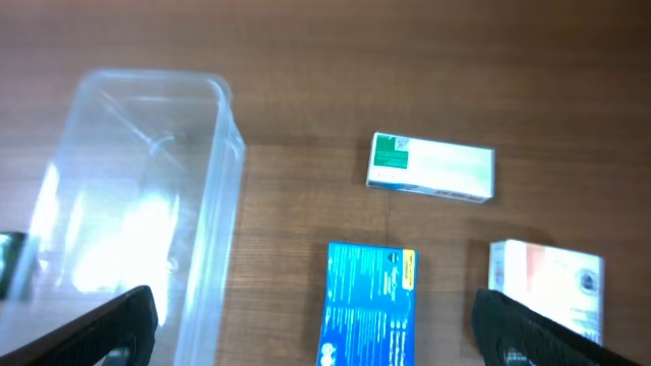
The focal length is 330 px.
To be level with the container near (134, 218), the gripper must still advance 227 mm.
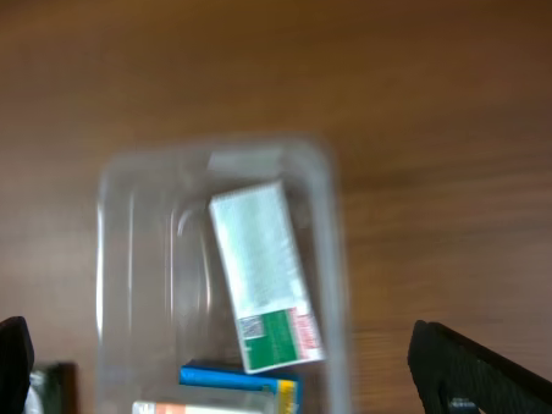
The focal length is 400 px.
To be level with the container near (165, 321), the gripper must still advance 168 mm.
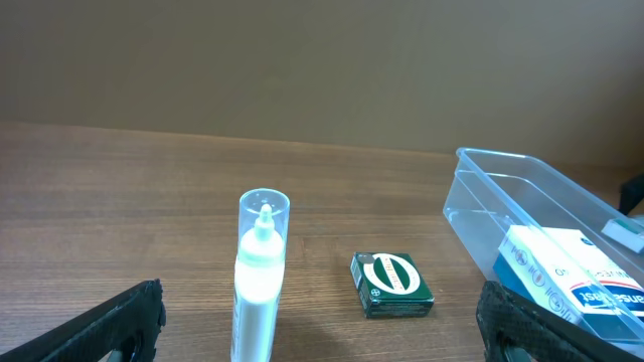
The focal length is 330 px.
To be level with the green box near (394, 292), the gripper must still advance 156 mm.
